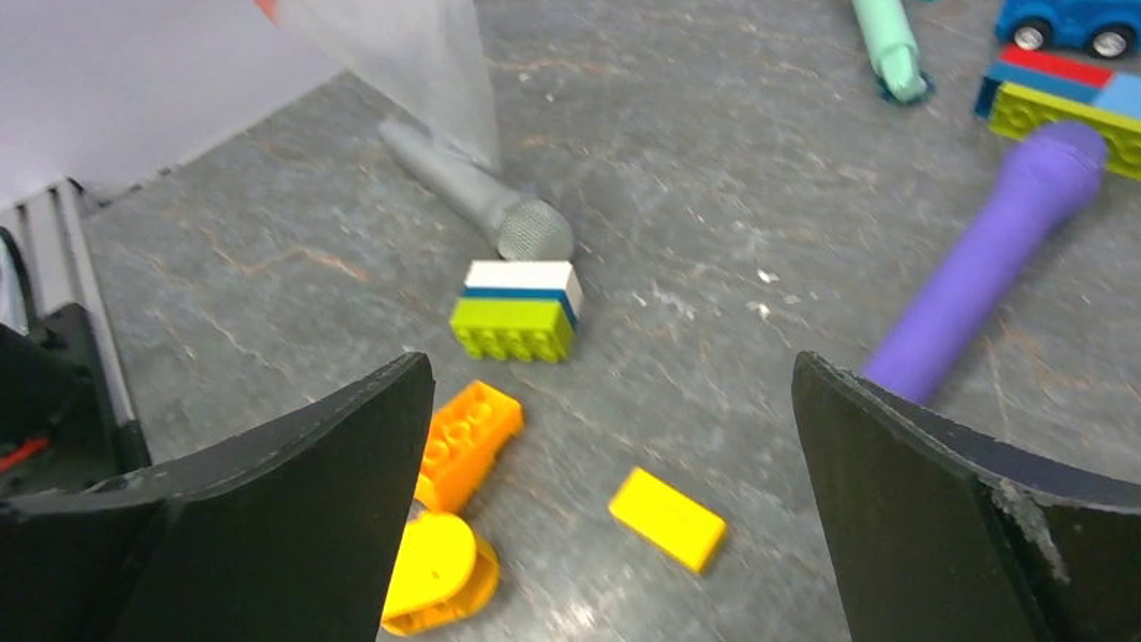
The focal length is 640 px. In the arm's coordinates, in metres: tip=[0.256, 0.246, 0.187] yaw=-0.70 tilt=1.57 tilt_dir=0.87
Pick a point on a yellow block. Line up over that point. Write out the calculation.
Yellow block: at (667, 519)
Going straight down, the gripper lands at: (683, 573)
Error right in the image ≈ -0.006 m
Error up in the image ≈ 0.021 m
Image right, in the arm's axes = (cos(yaw), sin(yaw)) = (cos(-0.70), sin(-0.70)) = (0.765, -0.644)
Image up, in the arm's axes = (-sin(yaw), cos(yaw)) = (0.644, 0.765)
Move = error right × image right + error up × image up = -0.006 × (0.765, -0.644) + 0.021 × (0.644, 0.765) = (0.009, 0.020) m
Target = tip + move = (0.256, 0.246) + (0.009, 0.020) = (0.265, 0.266) m
Length of the move = √(0.009² + 0.020²) = 0.022 m
Lined up before the move (within 0.02 m)? 0.022 ≥ 0.02, so no
